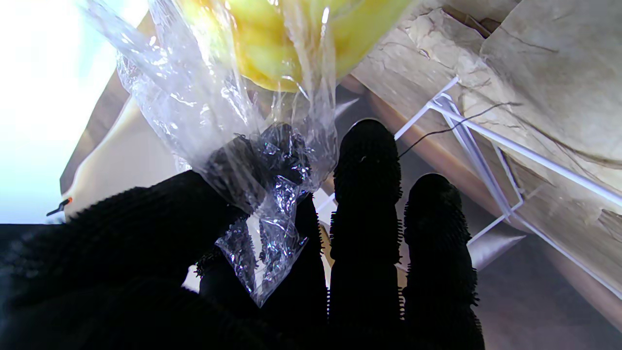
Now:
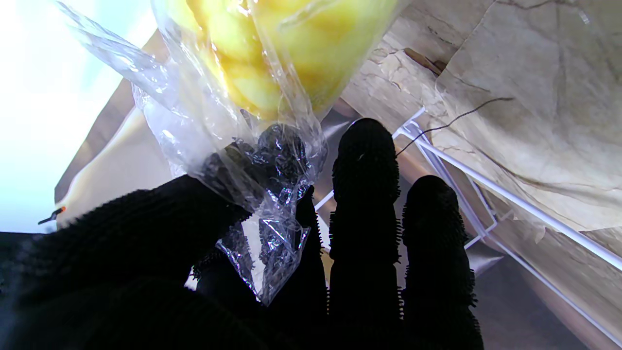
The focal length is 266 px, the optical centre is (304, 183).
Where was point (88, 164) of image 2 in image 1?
[90, 153]
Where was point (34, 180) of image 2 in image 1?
[38, 172]
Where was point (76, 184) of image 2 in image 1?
[80, 175]
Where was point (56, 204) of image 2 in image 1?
[62, 195]
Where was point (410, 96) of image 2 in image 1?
[440, 65]
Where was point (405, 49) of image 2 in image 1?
[443, 7]
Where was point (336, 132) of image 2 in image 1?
[346, 111]
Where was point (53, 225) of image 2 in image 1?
[62, 216]
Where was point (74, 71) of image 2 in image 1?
[68, 57]
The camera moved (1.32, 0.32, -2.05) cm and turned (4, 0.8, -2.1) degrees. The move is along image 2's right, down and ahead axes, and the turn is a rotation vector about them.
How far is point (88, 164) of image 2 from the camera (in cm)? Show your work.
Match in image 1: (90, 153)
Lens distortion: small
Corrected for the turn = (90, 153) rotated by (-4, -0.8, 2.1) degrees = (86, 164)
Disparity in x = 86 - 88 = -2 px, too small to triangulate
Estimated depth ≈ 102.0 cm
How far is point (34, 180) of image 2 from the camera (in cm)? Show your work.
Match in image 1: (38, 172)
Lens distortion: small
Corrected for the turn = (38, 172) rotated by (-4, -0.8, 2.1) degrees = (31, 181)
Disparity in x = 31 - 34 = -3 px, too small to triangulate
Estimated depth ≈ 111.6 cm
